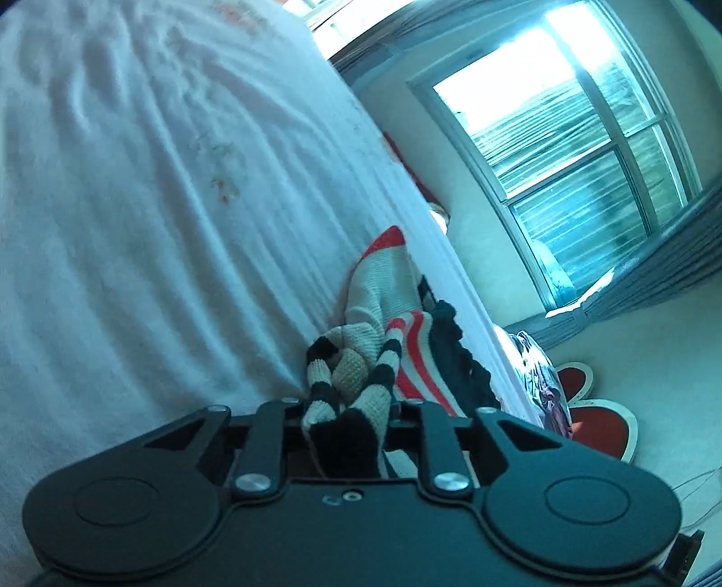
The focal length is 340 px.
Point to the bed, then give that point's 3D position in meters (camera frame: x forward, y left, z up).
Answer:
(135,203), at (0.101, 0.081, 0.038)

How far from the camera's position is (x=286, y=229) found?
0.585 ft

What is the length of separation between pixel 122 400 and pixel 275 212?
12.9cm

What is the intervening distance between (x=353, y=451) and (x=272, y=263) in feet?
0.32

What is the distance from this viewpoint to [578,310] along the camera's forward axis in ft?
5.52

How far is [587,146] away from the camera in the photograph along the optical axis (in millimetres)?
1439

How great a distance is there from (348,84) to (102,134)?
1.72 meters

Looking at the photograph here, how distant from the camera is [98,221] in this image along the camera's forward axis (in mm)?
86

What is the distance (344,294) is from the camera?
0.656 ft

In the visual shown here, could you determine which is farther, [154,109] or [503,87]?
[503,87]

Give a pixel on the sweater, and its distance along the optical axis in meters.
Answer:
[392, 298], 0.215 meters

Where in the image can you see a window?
(586, 149)

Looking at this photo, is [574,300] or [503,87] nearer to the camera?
[503,87]

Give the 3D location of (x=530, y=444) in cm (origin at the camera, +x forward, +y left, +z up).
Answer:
(7.6, -4.7, -3.7)

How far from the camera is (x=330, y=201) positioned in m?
0.24

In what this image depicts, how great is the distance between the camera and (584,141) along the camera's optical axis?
1435 mm

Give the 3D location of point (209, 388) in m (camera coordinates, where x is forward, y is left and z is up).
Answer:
(0.102, 0.048, -0.027)

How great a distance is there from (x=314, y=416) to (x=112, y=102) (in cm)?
15.6

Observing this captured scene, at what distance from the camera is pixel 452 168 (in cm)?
165.6

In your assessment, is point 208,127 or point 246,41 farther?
point 246,41
